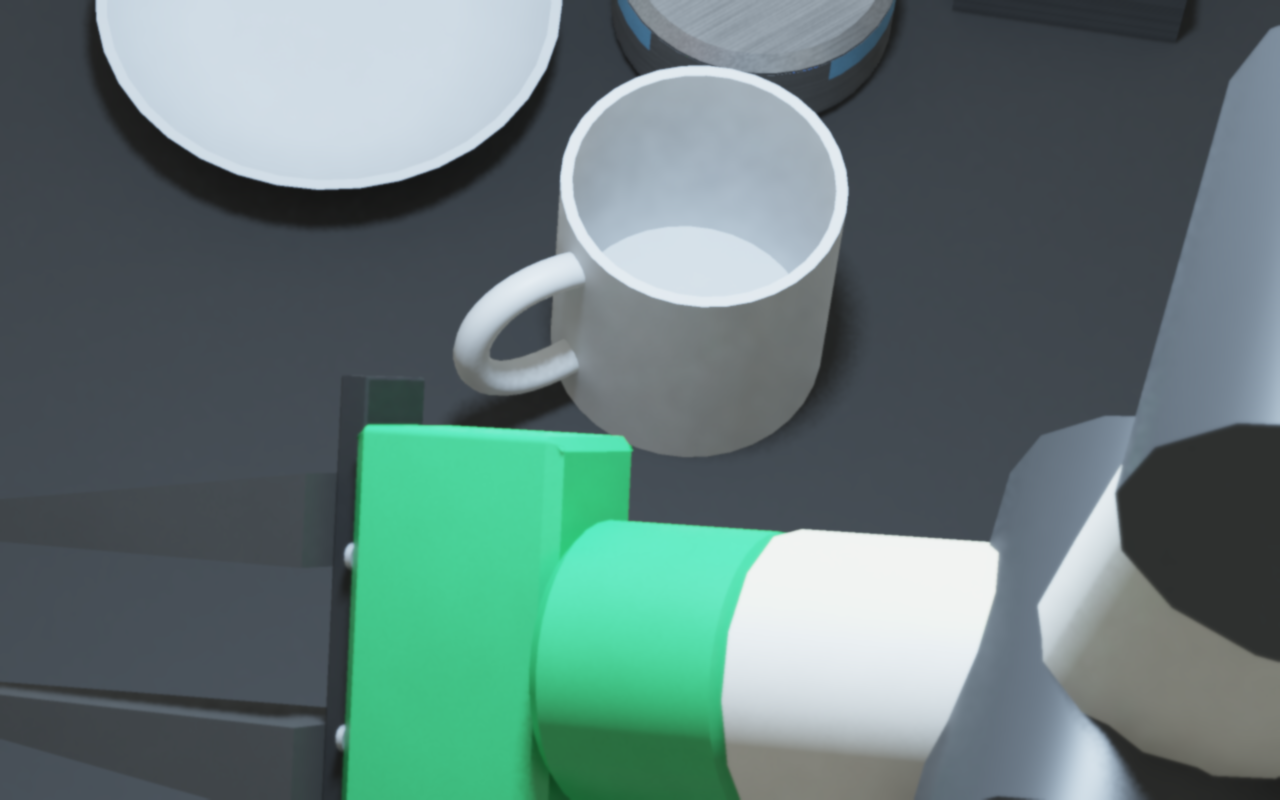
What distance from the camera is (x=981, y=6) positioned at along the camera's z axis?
1.334 metres

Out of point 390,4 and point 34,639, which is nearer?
point 34,639

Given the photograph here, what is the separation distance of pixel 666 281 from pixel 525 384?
6.6cm

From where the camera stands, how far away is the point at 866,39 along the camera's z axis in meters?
1.295

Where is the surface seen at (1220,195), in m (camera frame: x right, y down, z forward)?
(0.085, -0.030, 0.647)

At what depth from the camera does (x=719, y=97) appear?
1.231 m

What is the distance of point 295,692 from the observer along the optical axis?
1.210 meters

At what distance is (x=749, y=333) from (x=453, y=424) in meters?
0.103

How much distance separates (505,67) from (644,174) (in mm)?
68

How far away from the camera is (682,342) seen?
3.939 feet

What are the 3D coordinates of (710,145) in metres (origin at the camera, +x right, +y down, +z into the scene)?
(0.020, -0.072, 1.252)

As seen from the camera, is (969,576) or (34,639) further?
(34,639)

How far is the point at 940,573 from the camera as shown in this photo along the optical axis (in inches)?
30.14

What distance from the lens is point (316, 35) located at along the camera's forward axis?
1317 mm

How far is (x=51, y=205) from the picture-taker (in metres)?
1.286

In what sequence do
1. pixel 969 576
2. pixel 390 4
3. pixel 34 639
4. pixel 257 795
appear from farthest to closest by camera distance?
pixel 390 4 → pixel 34 639 → pixel 257 795 → pixel 969 576

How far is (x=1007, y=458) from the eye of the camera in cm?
125.9

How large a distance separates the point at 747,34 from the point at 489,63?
0.260ft

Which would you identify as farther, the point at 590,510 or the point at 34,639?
the point at 34,639

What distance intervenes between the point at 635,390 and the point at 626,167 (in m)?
0.067

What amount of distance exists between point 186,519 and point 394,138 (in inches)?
18.86

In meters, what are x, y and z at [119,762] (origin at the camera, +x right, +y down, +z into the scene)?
(-0.099, 0.069, 0.837)

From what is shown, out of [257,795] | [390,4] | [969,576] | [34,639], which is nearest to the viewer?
[969,576]
